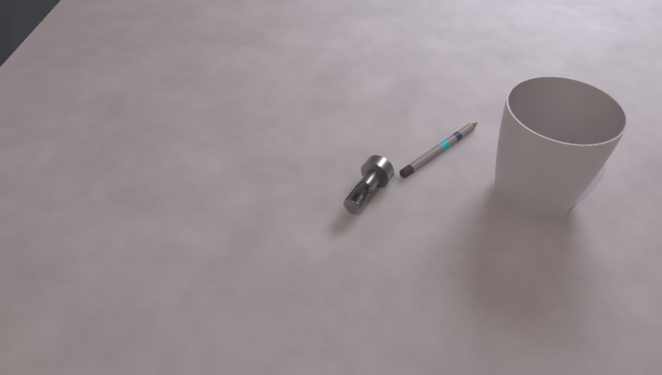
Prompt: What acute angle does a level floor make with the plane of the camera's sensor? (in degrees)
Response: 45

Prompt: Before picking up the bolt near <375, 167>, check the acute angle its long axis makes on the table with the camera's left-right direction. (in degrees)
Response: 59

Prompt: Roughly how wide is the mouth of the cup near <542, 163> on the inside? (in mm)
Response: 94

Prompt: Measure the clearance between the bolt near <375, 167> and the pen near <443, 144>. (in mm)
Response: 13

